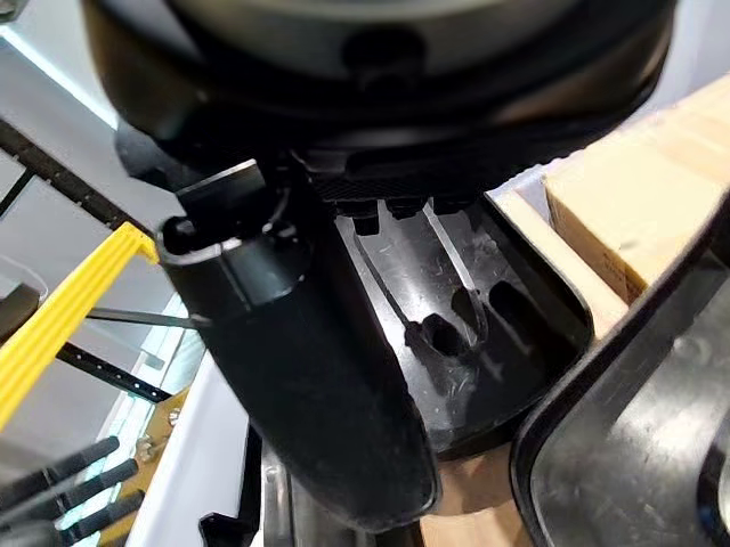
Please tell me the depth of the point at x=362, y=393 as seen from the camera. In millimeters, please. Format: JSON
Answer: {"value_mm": 74}
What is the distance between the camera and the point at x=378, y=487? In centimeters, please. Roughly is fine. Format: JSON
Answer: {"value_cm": 9}
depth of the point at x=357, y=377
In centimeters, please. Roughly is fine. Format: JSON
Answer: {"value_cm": 7}
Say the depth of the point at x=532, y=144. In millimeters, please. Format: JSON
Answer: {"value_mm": 59}
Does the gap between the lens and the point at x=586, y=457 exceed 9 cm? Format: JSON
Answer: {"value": true}
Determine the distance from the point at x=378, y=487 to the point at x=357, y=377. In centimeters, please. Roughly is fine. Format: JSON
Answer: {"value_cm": 3}
